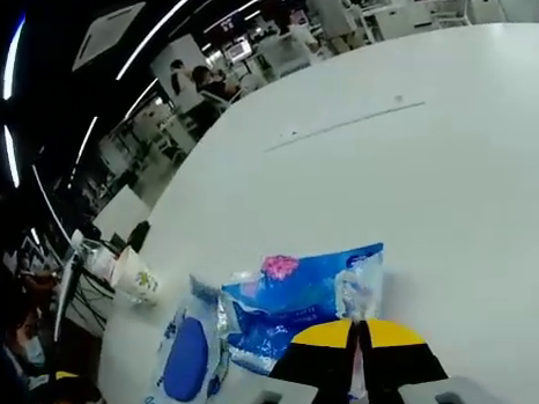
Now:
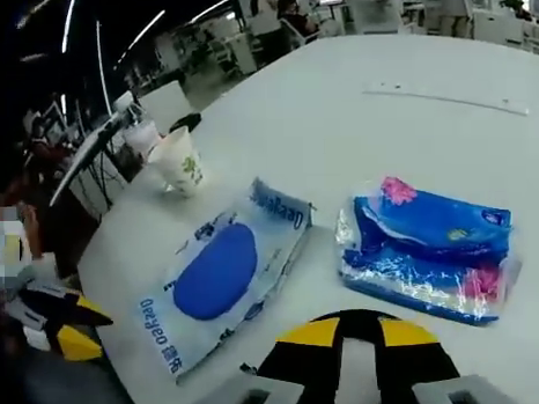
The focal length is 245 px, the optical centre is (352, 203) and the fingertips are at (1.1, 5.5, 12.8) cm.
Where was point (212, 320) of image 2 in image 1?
[192, 400]
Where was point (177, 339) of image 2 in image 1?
out of view
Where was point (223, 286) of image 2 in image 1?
[192, 371]
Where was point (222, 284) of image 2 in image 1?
[190, 370]
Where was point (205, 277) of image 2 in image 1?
[179, 367]
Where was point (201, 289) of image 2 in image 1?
[179, 378]
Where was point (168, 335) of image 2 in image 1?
out of view
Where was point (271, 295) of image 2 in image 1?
[222, 370]
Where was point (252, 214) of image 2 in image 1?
[196, 307]
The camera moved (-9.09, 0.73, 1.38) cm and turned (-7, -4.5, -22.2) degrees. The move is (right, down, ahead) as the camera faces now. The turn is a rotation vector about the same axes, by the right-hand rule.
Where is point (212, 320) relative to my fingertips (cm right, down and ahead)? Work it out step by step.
In image 1: (192, 400)
Lens distortion: too large to triangulate
Estimated depth ≈ 16.7 cm
Right of the camera ≈ -11.9 cm
Down from the camera ≈ 10.0 cm
Offset = (right, down, depth) − fingertips = (-11.9, 10.0, 16.7) − (1.1, 5.5, 12.8) = (-13.0, 4.5, 3.9) cm
Is that point where the fingertips would close? no
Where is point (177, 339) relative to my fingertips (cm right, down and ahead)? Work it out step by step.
In image 1: out of view, so can't triangulate
Estimated depth ≈ 15.4 cm
Right of the camera ≈ -15.9 cm
Down from the camera ≈ 12.4 cm
Offset = (right, down, depth) − fingertips = (-15.9, 12.4, 15.4) − (1.1, 5.5, 12.8) = (-17.0, 6.9, 2.6) cm
Is that point where the fingertips would close? no
